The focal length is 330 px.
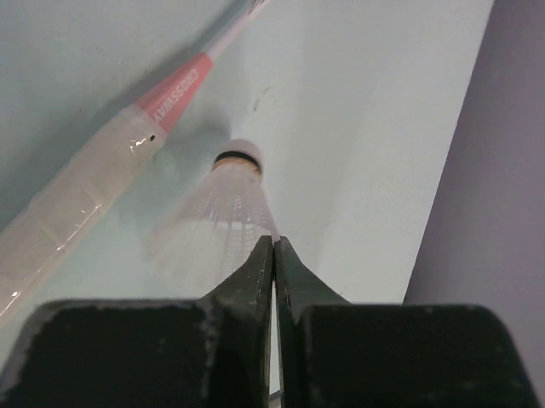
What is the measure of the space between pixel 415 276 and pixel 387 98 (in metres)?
0.31

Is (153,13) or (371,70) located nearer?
(153,13)

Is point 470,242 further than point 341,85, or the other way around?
point 470,242

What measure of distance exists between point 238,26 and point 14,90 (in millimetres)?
111

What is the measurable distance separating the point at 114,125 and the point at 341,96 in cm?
16.0

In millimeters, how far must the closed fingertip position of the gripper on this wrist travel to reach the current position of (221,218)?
36

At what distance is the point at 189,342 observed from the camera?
3.2cm

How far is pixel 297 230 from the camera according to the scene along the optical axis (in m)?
0.27

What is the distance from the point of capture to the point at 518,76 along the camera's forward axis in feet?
1.20

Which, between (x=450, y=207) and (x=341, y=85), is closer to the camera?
(x=341, y=85)

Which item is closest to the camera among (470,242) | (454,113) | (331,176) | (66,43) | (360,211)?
(66,43)

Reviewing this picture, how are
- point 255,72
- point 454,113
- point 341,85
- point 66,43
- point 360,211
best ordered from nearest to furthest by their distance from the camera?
point 66,43 → point 255,72 → point 341,85 → point 360,211 → point 454,113

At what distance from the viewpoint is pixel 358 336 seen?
0.105ft

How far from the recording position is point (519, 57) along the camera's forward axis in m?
0.36

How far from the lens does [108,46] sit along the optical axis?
5.95 inches

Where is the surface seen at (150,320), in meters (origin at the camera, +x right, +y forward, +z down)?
(-0.013, 0.033, 0.011)

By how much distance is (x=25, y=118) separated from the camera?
0.468 ft

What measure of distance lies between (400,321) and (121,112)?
0.17 meters

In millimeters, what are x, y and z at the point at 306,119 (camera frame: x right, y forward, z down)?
(21, 233, -61)

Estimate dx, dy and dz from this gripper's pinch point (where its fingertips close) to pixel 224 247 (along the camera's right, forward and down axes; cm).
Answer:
(-2.5, 2.0, 0.4)

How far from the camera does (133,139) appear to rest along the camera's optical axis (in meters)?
0.15

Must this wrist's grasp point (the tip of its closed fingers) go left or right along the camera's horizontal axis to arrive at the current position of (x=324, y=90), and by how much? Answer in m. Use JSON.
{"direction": "right", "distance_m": 0.035}

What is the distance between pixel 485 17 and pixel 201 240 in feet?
1.15

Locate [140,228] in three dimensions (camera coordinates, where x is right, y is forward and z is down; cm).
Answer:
(-7.7, 18.9, 1.3)

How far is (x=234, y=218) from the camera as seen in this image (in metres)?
0.17

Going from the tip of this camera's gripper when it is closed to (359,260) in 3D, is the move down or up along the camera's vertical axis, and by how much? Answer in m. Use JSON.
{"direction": "down", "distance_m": 0.038}
